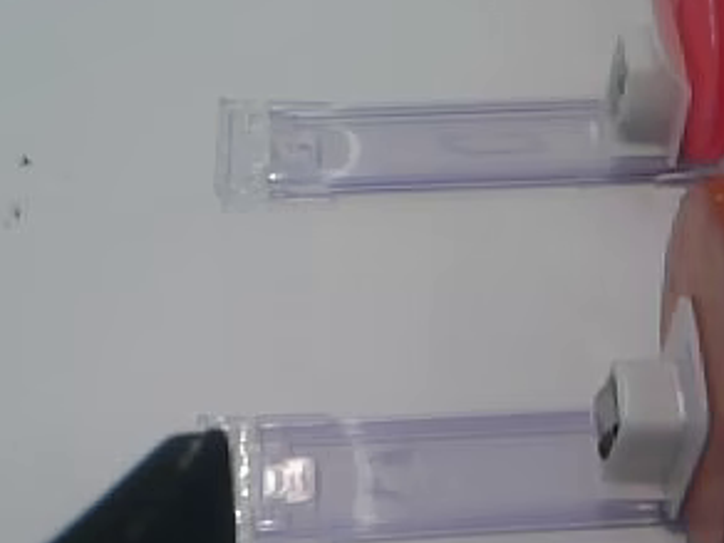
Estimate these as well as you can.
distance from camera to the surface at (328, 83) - 42.2cm
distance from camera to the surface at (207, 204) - 39.8cm
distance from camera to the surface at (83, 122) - 42.1cm
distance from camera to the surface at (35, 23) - 44.8cm
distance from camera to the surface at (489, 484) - 33.6cm
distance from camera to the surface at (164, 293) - 38.2cm
